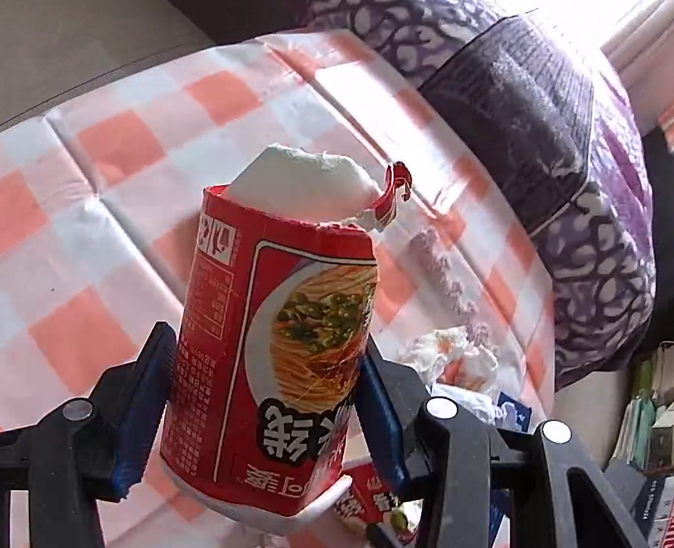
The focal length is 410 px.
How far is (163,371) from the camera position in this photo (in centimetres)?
9.1

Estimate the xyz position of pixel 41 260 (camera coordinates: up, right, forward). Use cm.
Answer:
(0.5, -19.9, 22.2)

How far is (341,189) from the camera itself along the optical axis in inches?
3.68

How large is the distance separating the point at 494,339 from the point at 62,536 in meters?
0.418

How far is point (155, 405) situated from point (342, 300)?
0.162 ft

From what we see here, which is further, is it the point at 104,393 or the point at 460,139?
the point at 460,139

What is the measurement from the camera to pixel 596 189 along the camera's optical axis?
512 mm

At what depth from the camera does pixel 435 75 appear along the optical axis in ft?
1.660

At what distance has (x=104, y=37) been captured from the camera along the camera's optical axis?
59.9 centimetres

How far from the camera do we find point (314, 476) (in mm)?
93

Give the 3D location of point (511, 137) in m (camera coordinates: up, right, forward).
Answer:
(0.178, 0.249, 0.505)

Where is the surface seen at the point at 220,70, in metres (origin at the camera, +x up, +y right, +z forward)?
(0.201, -0.110, 0.353)

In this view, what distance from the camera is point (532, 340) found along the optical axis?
45.6cm

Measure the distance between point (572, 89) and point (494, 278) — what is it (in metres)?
0.522

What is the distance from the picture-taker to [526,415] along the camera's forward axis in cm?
35.0

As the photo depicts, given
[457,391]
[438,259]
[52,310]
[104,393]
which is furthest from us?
[438,259]

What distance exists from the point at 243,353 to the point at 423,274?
32.1cm

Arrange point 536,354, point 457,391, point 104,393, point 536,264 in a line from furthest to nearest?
point 536,264
point 536,354
point 457,391
point 104,393

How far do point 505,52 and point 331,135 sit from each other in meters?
0.369

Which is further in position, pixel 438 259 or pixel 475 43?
pixel 475 43

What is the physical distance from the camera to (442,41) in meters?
0.484

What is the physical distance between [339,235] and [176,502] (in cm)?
23.4

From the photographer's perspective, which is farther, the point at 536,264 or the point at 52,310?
the point at 536,264
